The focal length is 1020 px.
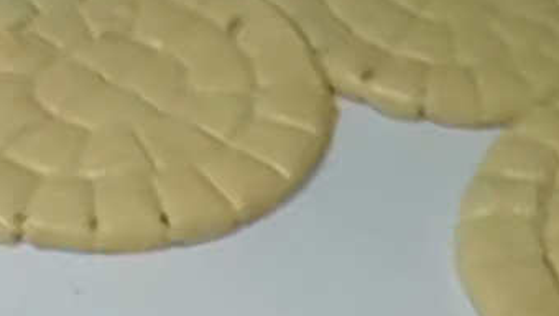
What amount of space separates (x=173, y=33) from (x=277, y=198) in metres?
0.18

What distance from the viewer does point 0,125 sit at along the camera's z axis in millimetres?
713

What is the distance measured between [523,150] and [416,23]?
16.3 centimetres

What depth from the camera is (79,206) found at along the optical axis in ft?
2.19

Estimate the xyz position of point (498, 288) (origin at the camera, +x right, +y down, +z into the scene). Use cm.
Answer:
(14.0, 8.3, 65.2)

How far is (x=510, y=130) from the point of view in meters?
0.74

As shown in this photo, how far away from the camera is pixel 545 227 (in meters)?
0.66

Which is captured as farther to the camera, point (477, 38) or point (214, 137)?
point (477, 38)

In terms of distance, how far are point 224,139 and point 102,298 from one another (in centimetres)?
16.8

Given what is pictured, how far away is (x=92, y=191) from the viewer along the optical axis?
67.7 cm

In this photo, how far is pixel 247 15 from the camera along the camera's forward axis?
2.651ft

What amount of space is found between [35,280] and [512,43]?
0.42 meters

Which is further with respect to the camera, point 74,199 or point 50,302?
point 50,302

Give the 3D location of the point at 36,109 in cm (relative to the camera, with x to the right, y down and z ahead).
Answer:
(-17.3, -3.5, 72.5)

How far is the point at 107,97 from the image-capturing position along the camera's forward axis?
2.425 ft

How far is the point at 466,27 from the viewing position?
2.706ft

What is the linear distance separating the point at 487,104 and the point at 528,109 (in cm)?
3.0

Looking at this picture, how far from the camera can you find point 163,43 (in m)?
0.78

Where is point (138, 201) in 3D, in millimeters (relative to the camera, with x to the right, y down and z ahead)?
(-93, 29, 669)

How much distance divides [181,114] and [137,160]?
2.15 inches

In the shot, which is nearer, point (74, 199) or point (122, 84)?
point (74, 199)
